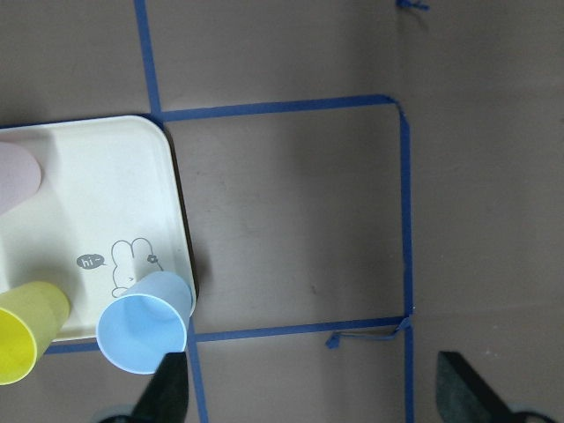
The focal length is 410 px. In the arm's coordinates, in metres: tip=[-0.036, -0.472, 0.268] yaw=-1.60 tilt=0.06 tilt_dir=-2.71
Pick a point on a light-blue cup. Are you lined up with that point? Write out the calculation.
Light-blue cup: pixel (144, 325)
Where the gripper would land: (290, 225)
Error right in the image ≈ -0.150 m
Error up in the image ≈ -0.094 m
Image right, in the arm's axes = (cos(yaw), sin(yaw)) = (cos(-1.60), sin(-1.60)) = (-0.029, -1.000)
Image up, in the arm's axes = (-sin(yaw), cos(yaw)) = (1.000, -0.029)
Move = error right * image right + error up * image up = -0.150 * (-0.029, -1.000) + (-0.094) * (1.000, -0.029) = (-0.090, 0.153) m
Goal = tip + move = (-0.036, -0.472) + (-0.090, 0.153) = (-0.126, -0.319) m
Length of the move = sqrt((-0.090)^2 + 0.153^2) = 0.178 m
Lined up (within 0.02 m)? 0.178 >= 0.02, so no
